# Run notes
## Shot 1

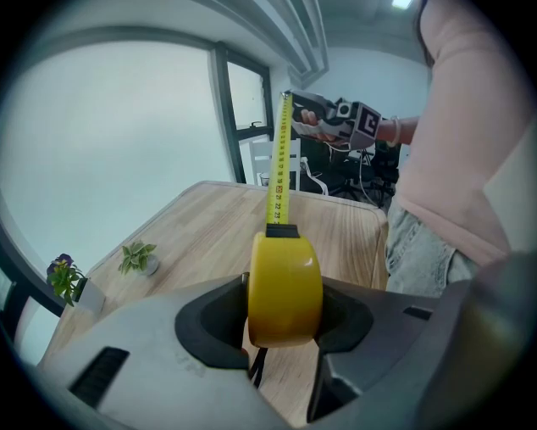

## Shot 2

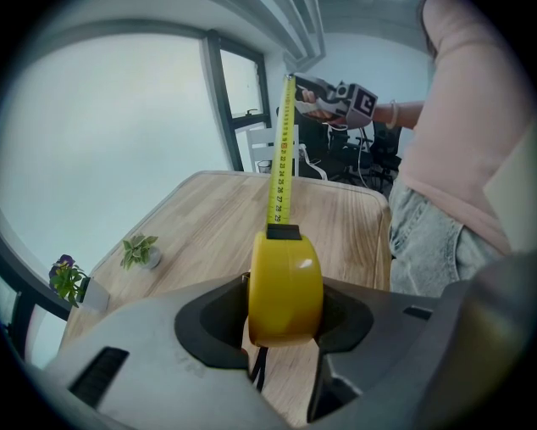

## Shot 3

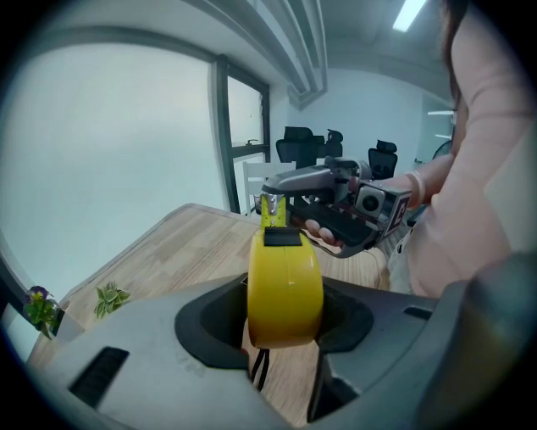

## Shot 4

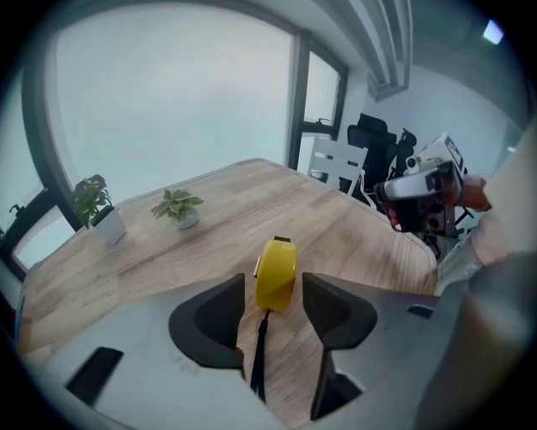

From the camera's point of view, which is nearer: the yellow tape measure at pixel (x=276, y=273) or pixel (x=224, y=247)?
The yellow tape measure at pixel (x=276, y=273)
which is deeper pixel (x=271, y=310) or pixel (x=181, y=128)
Pixel (x=181, y=128)
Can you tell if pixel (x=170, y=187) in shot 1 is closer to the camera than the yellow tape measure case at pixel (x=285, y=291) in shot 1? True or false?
False
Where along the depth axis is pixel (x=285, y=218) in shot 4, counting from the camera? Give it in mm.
Approx. 274 millimetres
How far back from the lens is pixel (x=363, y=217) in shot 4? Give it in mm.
Approx. 288 millimetres
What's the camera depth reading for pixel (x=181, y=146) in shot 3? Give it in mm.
Approx. 722 millimetres
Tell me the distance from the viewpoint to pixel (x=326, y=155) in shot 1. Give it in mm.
Approx. 1722 millimetres
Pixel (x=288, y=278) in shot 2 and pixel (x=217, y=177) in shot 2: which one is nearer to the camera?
Pixel (x=288, y=278) in shot 2
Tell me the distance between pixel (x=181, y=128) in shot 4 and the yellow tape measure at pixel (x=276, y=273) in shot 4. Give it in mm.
Approx. 847 millimetres
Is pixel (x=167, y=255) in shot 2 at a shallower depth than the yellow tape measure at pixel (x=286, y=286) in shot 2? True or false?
False
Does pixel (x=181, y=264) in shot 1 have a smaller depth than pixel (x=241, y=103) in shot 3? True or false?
True
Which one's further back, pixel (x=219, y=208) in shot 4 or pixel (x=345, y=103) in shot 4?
Pixel (x=345, y=103) in shot 4
